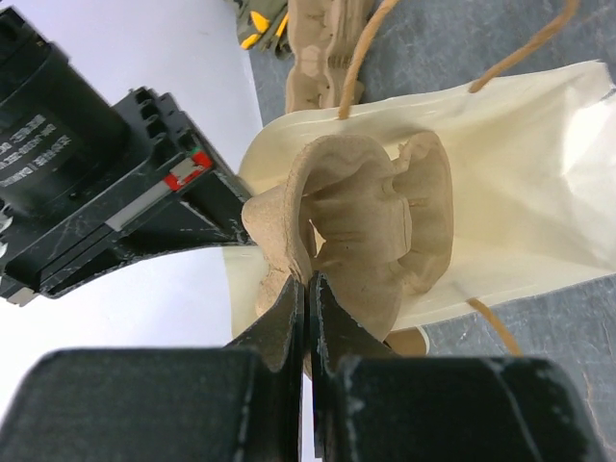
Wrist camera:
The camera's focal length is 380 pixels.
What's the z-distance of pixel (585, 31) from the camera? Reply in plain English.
Pixel (585, 31) appears at a camera distance of 33cm.

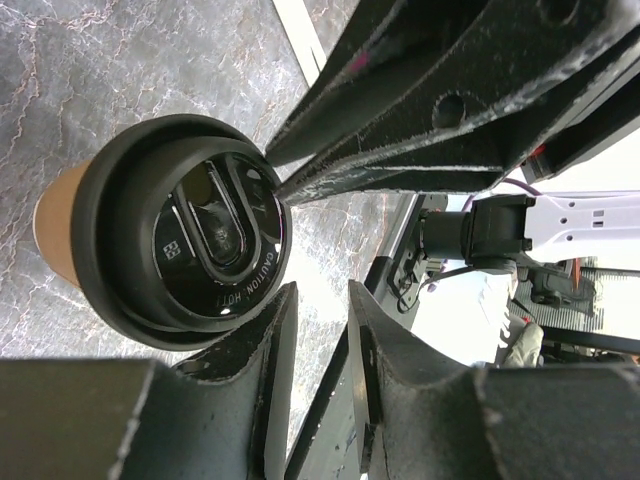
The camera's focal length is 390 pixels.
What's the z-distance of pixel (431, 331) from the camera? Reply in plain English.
Pixel (431, 331) appears at a camera distance of 59cm.

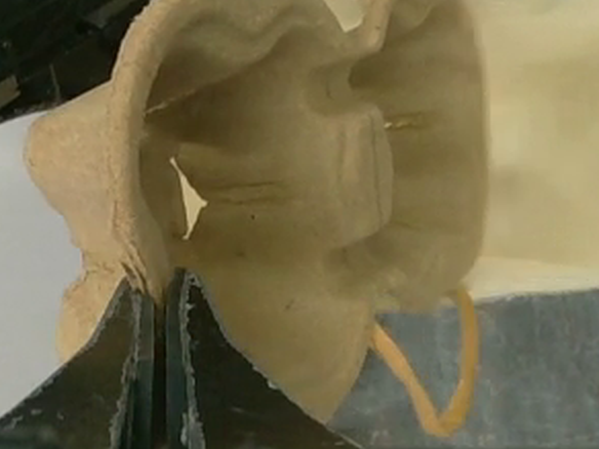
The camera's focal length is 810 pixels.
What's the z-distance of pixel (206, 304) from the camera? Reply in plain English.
Pixel (206, 304) appears at a camera distance of 12cm.

